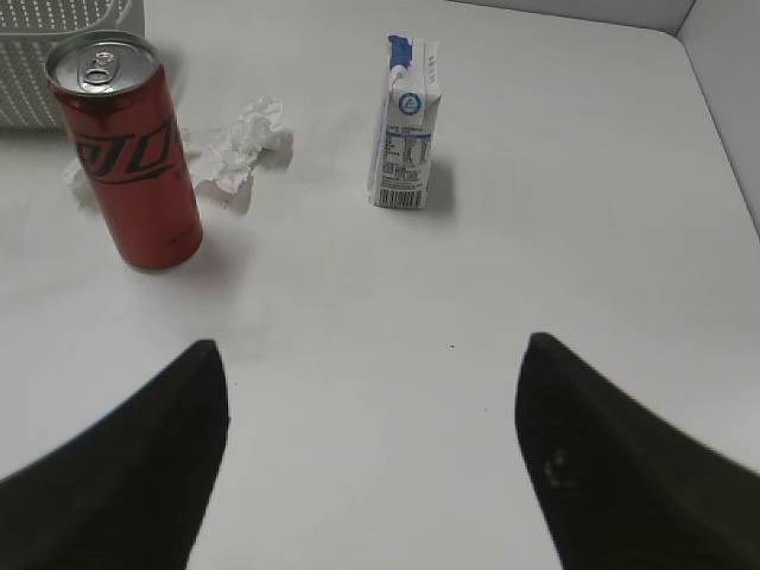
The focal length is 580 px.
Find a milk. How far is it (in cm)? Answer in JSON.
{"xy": [399, 172], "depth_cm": 40.2}
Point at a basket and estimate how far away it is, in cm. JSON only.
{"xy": [32, 24], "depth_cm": 52.7}
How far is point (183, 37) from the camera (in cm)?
55.0
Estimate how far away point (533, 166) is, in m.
0.479
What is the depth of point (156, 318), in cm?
35.5
